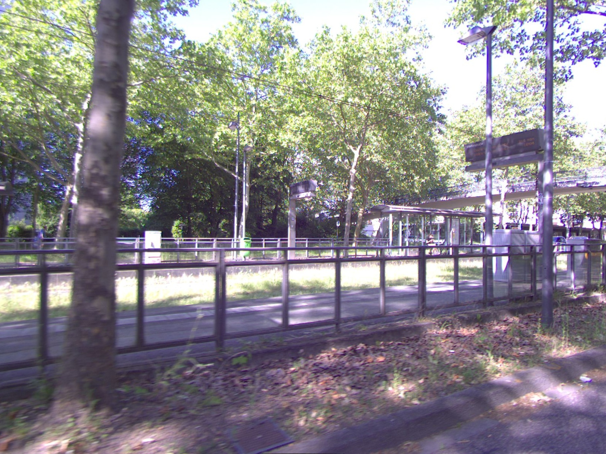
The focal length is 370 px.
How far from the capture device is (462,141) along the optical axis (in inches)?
346

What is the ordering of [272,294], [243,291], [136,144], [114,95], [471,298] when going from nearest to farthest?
[114,95], [471,298], [272,294], [243,291], [136,144]

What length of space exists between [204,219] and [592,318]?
124 ft

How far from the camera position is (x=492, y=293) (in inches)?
242

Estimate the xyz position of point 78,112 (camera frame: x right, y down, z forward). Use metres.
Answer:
(-1.51, -0.74, 2.52)

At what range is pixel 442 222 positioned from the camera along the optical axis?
23.3 m

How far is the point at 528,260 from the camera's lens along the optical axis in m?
6.56

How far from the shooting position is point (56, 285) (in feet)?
31.7

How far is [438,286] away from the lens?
7.57m

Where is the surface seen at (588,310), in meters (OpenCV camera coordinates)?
(4.75, 1.33, 6.23)

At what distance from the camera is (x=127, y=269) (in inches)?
125

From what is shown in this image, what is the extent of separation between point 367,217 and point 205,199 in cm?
2206

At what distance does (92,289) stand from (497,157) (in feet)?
30.2

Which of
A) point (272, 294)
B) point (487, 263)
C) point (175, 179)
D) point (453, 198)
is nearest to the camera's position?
point (487, 263)

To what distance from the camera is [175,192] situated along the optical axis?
34.5 m

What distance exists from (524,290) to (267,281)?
584 cm

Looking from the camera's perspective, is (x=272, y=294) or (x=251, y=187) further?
(x=251, y=187)

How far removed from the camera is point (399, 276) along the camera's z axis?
11484 millimetres

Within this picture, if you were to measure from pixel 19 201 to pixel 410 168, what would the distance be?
3700 centimetres

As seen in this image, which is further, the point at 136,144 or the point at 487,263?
the point at 136,144

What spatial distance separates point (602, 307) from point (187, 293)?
7.91 metres

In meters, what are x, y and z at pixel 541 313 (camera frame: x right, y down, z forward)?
(3.45, 1.21, 5.41)

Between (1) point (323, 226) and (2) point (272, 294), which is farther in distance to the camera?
(1) point (323, 226)
